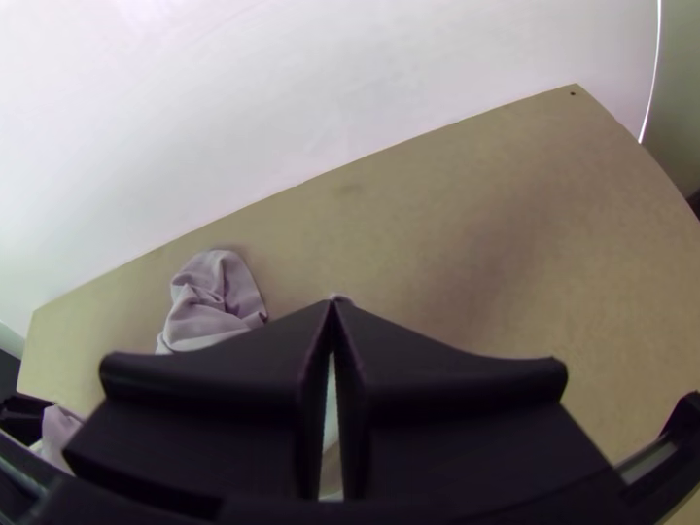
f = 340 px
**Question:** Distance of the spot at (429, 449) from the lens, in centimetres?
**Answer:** The spot at (429, 449) sits about 3.7 centimetres away.

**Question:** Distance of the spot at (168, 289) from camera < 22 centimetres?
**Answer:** No.

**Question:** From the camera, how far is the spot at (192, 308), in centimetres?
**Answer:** 29.9 centimetres from the camera.

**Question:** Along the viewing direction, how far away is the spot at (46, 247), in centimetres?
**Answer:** It's roughly 42.4 centimetres from the lens.

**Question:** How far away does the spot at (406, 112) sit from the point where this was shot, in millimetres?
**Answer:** Maybe 351 millimetres.

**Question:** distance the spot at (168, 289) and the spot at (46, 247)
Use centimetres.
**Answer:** My estimate is 32.9 centimetres.

